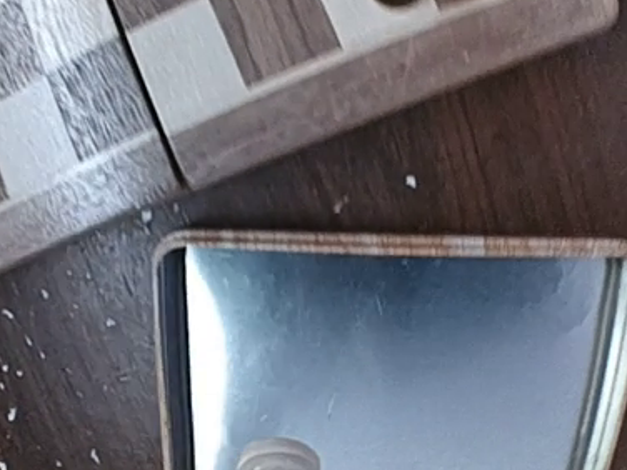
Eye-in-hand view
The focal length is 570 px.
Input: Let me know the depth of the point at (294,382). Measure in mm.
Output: ~197 millimetres
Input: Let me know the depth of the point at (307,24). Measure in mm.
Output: ~151 millimetres
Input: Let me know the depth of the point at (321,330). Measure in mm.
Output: ~193 millimetres
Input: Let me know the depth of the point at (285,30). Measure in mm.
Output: ~152 millimetres
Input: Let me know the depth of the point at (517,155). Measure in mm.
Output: ~180 millimetres
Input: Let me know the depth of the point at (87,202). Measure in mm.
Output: ~165 millimetres
